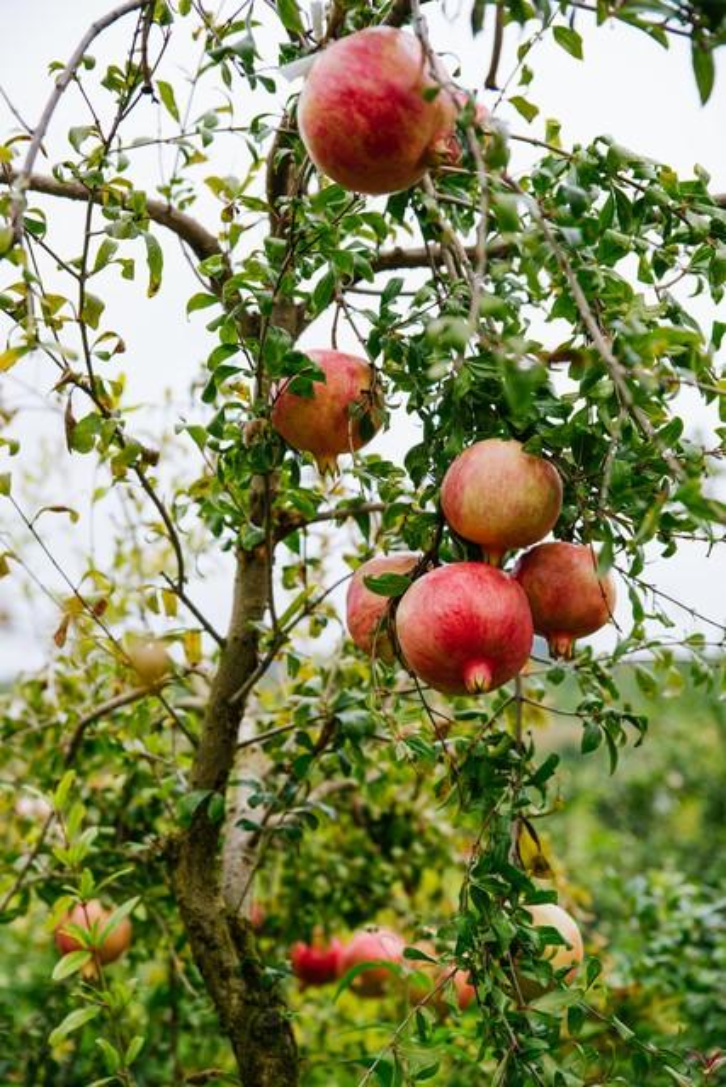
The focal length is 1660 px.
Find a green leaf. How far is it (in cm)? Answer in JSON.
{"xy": [153, 264], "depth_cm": 110.2}
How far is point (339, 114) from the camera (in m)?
0.890
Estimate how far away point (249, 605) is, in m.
1.357
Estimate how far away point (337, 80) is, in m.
0.887
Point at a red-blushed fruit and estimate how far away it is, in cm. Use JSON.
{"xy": [376, 111], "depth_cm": 88.2}
